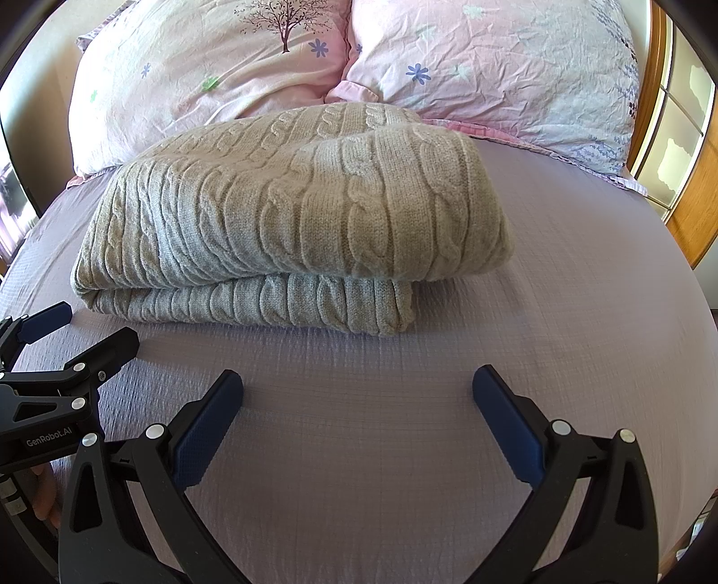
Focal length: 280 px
* **closer to viewer the spot at pixel (390, 442) vs the spot at pixel (545, 450):** The spot at pixel (545, 450)
* **sensor-to-spot at pixel (364, 391) distance:** 5 inches
* **the spot at pixel (404, 430) distance to camera:** 4 inches
* **the spot at pixel (245, 378) range from camera:** 5 inches
* **Euclidean the spot at pixel (390, 442)–the spot at pixel (545, 450):** 3 inches
* **Euclidean distance the spot at pixel (404, 430) to the spot at pixel (252, 399):** 3 inches
* **range to the spot at pixel (317, 374):** 5 inches
